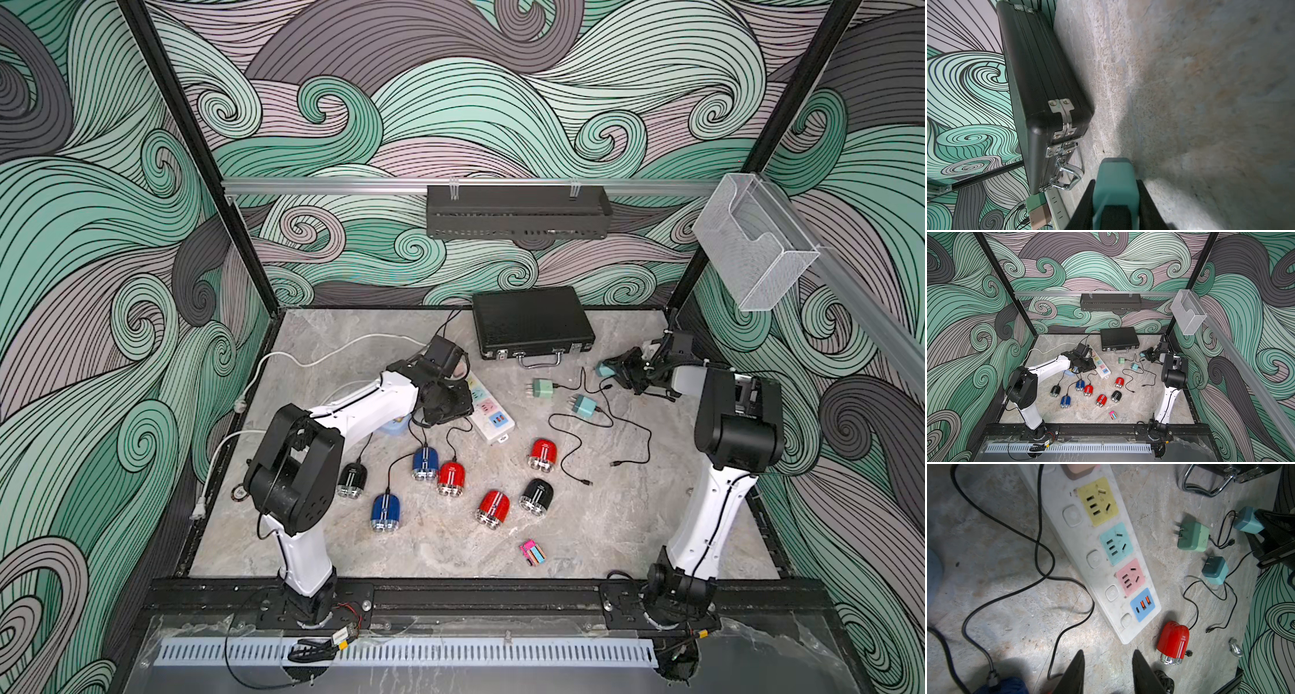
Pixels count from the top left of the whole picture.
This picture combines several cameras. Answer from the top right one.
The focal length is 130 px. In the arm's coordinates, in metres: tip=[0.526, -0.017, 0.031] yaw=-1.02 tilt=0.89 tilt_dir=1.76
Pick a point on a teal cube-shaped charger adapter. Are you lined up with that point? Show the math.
Teal cube-shaped charger adapter: at (1115, 193)
Going straight down, the gripper lands at: (1137, 172)
Offset right in the picture: about 0.020 m, after correcting for the viewing angle (in raw pixels, the point is left of the landing spot)
Offset up in the picture: about 0.017 m, after correcting for the viewing angle (in raw pixels, the point is below the landing spot)
Picture right, in the arm's axes = (cos(yaw), sin(yaw)) = (cos(-1.02), sin(-1.02)) = (0.523, -0.852)
Picture up, in the arm's axes = (-sin(yaw), cos(yaw)) = (0.852, 0.523)
Move = offset right * picture right + offset up * picture up = 0.020 * (0.523, -0.852) + 0.017 * (0.852, 0.523) = (0.025, -0.008) m
New position = tip + move = (0.526, -0.017) + (0.025, -0.008) = (0.551, -0.025) m
Distance to move = sqrt(0.025^2 + (-0.008)^2) = 0.026 m
Lined up (within 0.02 m)? 0.026 >= 0.02, so no
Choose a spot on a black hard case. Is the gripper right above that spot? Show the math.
Black hard case: at (1038, 80)
Going straight down, the gripper lands at: (1137, 172)
Offset right in the picture: about -0.086 m
Offset up in the picture: about 0.074 m
Picture right, in the arm's axes = (cos(yaw), sin(yaw)) = (cos(-1.02), sin(-1.02)) = (0.523, -0.852)
Picture up, in the arm's axes = (-sin(yaw), cos(yaw)) = (0.852, 0.523)
Move = offset right * picture right + offset up * picture up = -0.086 * (0.523, -0.852) + 0.074 * (0.852, 0.523) = (0.018, 0.112) m
New position = tip + move = (0.526, -0.017) + (0.018, 0.112) = (0.544, 0.095) m
Distance to move = sqrt(0.018^2 + 0.112^2) = 0.113 m
Lined up (within 0.02 m)? 0.113 >= 0.02, so no
